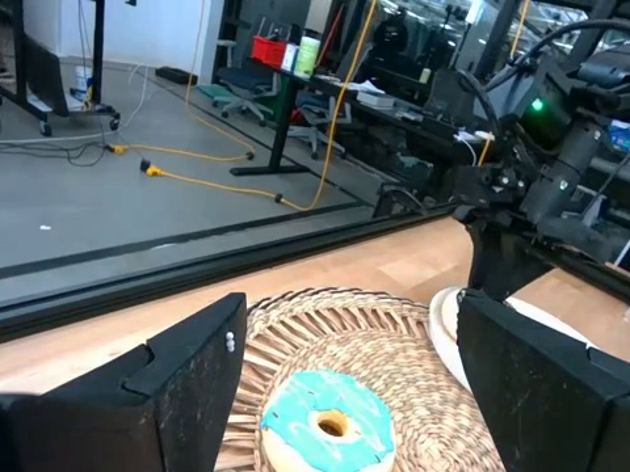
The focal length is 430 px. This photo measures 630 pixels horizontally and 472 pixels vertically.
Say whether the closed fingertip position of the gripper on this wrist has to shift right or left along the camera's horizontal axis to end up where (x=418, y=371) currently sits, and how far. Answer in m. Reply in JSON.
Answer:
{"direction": "right", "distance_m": 0.078}

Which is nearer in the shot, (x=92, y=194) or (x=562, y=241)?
(x=562, y=241)

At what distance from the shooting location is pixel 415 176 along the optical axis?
320.8 cm

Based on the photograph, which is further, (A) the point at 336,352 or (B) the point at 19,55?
(B) the point at 19,55

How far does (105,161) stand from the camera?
2452 millimetres

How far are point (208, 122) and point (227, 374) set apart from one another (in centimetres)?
378.0

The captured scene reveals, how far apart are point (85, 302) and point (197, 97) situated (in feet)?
13.655

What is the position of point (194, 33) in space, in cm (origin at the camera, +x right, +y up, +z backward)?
(-115.5, 195.1, -408.7)

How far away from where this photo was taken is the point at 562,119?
383 millimetres

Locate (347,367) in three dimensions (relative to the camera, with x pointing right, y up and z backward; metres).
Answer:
(0.026, -0.106, -0.339)

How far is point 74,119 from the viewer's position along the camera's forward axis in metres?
2.872

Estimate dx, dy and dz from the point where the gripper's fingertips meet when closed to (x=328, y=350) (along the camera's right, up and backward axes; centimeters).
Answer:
(0.1, -7.5, -24.2)

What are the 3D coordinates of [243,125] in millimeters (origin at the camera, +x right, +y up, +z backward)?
(-629, 974, -3748)

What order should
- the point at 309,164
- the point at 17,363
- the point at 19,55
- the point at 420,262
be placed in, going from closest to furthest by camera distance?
1. the point at 17,363
2. the point at 420,262
3. the point at 19,55
4. the point at 309,164

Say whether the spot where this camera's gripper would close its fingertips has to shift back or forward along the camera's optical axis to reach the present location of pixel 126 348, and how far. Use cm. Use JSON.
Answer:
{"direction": "forward", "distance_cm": 18.5}

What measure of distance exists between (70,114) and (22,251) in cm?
138.0

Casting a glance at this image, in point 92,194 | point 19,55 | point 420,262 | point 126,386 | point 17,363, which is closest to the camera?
point 126,386

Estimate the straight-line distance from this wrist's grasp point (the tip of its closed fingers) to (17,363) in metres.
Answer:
0.247

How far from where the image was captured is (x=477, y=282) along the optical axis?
1.434ft

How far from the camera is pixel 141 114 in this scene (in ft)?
10.994

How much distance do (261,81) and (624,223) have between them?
3.197m

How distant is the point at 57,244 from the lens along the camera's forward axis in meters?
1.686

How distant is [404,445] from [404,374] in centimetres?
7.4

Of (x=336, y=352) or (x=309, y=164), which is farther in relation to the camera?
(x=309, y=164)

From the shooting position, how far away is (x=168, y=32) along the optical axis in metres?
3.953

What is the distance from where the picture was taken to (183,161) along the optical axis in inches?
108.60

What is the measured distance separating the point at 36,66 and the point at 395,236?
9.529ft
